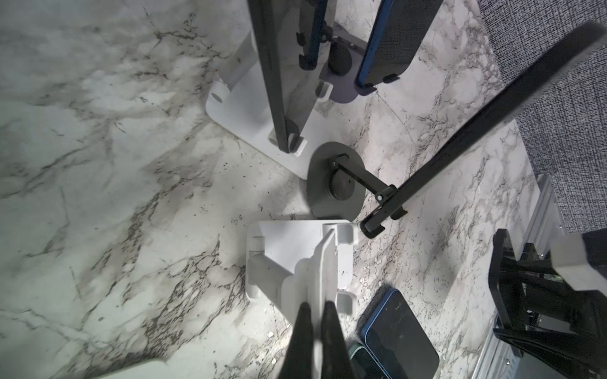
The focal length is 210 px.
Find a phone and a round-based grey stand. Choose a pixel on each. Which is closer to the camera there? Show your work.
Phone: pixel (393, 334), depth ≈ 25.2 cm
Round-based grey stand: pixel (334, 192), depth ≈ 22.2 cm
Compare the depths: 22.2 < 25.2
Closer to the camera: round-based grey stand
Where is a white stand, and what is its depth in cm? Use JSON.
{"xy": [237, 105], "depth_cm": 17.9}
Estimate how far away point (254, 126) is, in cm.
18.6
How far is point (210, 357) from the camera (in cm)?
17.0
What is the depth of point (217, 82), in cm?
15.7
